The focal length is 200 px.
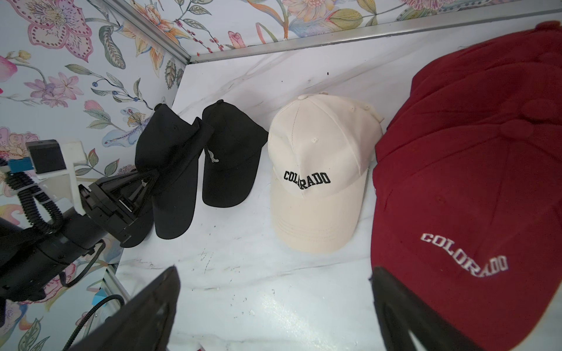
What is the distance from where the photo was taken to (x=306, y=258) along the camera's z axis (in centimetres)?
33.9

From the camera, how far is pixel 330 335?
296 millimetres

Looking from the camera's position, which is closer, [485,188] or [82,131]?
[485,188]

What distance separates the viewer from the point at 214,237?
45.6cm

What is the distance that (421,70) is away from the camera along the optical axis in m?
0.275

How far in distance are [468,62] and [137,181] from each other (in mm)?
456

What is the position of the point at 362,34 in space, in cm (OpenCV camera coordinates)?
(17.6, -24.8, 39.2)

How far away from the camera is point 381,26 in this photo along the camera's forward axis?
38.0 cm

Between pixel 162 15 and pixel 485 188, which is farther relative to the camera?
pixel 162 15

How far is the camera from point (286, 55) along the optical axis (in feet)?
1.523

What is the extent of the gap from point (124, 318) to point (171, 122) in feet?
0.941

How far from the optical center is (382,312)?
8.7 cm

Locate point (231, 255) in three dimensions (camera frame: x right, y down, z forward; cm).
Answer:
(-9.2, 17.4, 42.1)

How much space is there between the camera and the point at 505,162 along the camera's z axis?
0.146 metres

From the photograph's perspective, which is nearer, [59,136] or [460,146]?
[460,146]

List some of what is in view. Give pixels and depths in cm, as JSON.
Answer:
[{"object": "black cap", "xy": [170, 145], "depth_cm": 30.9}, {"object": "cream cap", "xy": [316, 158], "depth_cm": 27.5}]

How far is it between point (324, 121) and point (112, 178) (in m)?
0.321

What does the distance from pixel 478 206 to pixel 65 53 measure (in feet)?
2.727
